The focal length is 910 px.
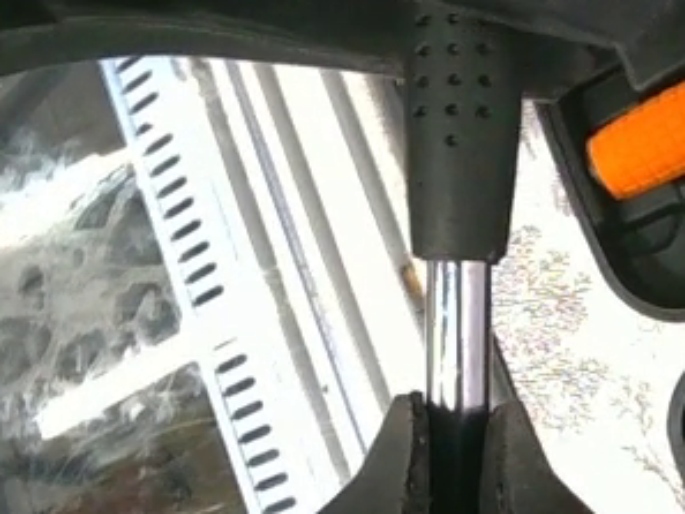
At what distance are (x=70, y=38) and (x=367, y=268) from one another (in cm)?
23.3

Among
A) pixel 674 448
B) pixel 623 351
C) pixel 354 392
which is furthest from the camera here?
pixel 354 392

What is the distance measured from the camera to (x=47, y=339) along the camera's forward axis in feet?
1.543

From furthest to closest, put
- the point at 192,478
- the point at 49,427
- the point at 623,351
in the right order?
the point at 49,427, the point at 192,478, the point at 623,351

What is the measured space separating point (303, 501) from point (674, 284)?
7.22 inches

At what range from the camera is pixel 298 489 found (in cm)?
38.5

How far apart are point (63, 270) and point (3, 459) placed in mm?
107

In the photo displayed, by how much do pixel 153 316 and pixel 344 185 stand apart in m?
0.118

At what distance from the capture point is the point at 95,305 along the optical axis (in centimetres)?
45.3

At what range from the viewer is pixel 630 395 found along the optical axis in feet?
1.016

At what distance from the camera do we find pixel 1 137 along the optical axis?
1.620 ft

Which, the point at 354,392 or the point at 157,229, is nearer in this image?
the point at 354,392

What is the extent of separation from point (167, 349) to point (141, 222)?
0.061 m

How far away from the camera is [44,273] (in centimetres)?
47.3

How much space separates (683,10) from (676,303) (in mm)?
94

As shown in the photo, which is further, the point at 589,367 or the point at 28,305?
the point at 28,305

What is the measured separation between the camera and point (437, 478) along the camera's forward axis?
0.102 m

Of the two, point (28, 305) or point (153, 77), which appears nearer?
point (153, 77)

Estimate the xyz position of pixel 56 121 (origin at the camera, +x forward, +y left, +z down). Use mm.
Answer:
(471, 139, -66)

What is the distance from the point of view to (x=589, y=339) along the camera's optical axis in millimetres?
319

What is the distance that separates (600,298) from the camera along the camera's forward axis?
31.7 centimetres

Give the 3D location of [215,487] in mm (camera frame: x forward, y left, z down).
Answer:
(409, 56, 103)

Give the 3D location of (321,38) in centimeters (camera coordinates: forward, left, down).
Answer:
(14.9, 0.3, -3.5)
